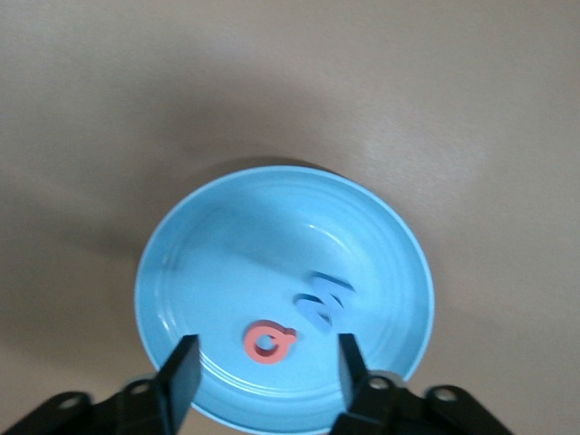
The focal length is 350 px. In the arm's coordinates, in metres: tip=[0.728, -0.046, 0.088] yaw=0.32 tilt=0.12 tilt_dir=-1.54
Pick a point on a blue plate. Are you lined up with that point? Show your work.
Blue plate: at (200, 263)
Going straight down, the gripper lands at: (279, 277)
Gap right in the image ≈ -0.054 m
Gap up in the image ≈ 0.011 m
Image right, in the arm's axes = (cos(yaw), sin(yaw)) = (cos(0.32), sin(0.32)) = (0.949, 0.315)
Image up, in the arm's axes = (-sin(yaw), cos(yaw)) = (-0.315, 0.949)
Move = gap right × image right + gap up × image up = -0.054 × (0.949, 0.315) + 0.011 × (-0.315, 0.949) = (-0.055, -0.007) m
Goal = tip + move = (0.728, -0.046) + (-0.055, -0.007) = (0.673, -0.053) m
Length of the move = √((-0.055)² + (-0.007)²) = 0.055 m
Lined up (within 0.02 m)? 0.055 ≥ 0.02, so no
